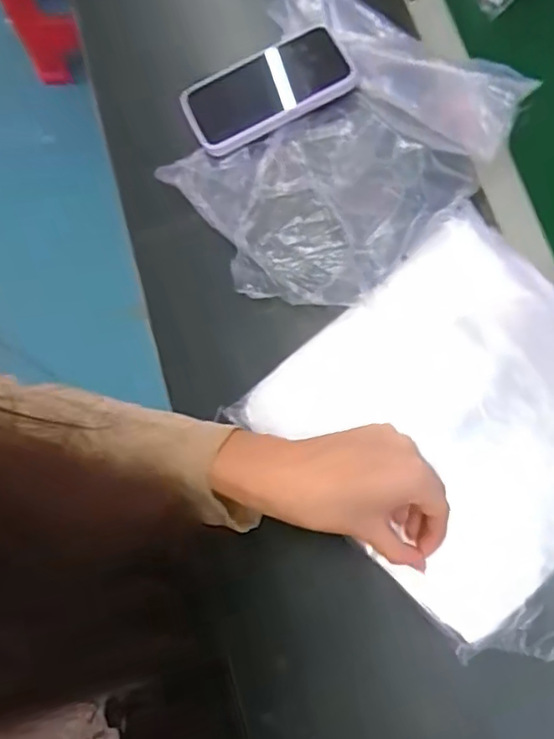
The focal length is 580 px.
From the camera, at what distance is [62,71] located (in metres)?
1.63

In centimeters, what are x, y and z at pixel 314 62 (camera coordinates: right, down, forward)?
(4.6, -27.1, 57.9)

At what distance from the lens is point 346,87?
547mm

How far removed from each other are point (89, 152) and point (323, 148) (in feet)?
4.56

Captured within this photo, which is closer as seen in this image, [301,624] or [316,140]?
[301,624]

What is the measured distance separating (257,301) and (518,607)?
32.2cm

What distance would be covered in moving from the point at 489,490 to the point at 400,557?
0.09 m

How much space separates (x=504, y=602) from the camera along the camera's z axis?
1.232 feet

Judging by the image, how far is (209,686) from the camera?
35.8 cm

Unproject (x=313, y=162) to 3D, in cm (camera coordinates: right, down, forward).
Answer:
(4.0, -17.1, 53.4)

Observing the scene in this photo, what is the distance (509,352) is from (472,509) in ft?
0.38

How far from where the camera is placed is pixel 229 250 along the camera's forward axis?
1.764ft

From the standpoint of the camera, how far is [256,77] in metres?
0.59

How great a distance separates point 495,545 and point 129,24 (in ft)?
3.23

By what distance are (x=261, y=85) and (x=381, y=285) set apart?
0.25 meters

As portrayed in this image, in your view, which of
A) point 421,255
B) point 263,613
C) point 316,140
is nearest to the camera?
point 263,613

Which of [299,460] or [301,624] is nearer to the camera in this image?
[299,460]

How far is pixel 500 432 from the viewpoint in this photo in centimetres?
38.8

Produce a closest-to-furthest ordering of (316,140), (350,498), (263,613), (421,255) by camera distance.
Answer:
1. (350,498)
2. (263,613)
3. (421,255)
4. (316,140)

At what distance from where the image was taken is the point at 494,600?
1.241 feet

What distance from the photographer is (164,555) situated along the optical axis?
33.2cm

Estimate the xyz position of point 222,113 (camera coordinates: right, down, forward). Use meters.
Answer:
(-0.039, -0.230, 0.606)
